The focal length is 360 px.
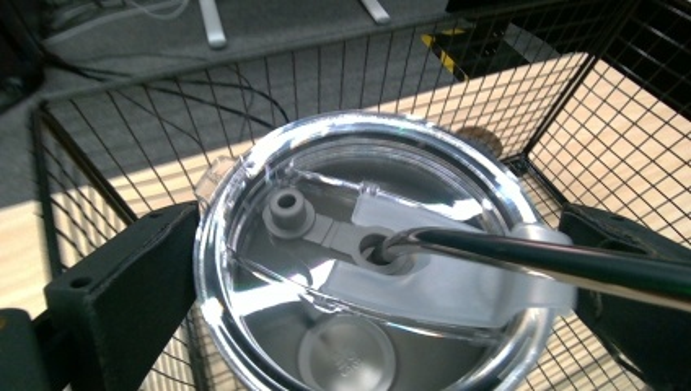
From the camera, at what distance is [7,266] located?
0.831 feet

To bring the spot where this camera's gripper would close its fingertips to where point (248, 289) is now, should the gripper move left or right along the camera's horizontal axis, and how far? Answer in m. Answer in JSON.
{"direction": "left", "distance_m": 0.035}

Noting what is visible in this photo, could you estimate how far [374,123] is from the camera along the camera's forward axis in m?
0.116

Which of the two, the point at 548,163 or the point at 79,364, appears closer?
the point at 79,364

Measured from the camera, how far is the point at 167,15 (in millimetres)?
1580

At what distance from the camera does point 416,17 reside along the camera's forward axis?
165.4 cm

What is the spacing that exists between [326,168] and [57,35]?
1.895 m

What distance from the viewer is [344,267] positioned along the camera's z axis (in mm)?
91

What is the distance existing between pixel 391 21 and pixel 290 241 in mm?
1746

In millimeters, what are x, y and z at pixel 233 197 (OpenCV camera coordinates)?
(-32, 1, 101)

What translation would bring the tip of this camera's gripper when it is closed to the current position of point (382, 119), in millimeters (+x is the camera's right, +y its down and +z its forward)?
(2, -32, 3)

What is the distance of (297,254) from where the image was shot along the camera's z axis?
0.315 feet

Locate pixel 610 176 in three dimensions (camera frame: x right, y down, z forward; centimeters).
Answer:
(25.6, -1.9, 34.0)

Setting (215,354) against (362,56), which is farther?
(362,56)

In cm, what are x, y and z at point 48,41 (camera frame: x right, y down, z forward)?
(-120.2, -62.4, 141.9)

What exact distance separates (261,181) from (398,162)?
0.043 meters

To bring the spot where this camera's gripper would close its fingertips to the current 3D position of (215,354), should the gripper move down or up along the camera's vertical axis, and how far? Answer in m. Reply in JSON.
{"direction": "down", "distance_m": 0.097}

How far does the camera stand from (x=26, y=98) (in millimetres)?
1234

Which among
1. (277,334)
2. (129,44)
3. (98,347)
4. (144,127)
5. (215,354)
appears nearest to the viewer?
(98,347)

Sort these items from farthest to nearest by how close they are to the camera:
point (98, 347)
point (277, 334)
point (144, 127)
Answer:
1. point (144, 127)
2. point (277, 334)
3. point (98, 347)

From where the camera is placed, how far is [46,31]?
1454mm

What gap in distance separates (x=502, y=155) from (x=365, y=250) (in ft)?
0.978

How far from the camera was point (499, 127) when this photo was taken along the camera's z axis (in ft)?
1.223

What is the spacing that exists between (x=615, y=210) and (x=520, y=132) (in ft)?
0.369

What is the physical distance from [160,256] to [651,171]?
452mm

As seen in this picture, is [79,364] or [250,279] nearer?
[79,364]

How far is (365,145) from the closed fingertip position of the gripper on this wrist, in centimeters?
2.4
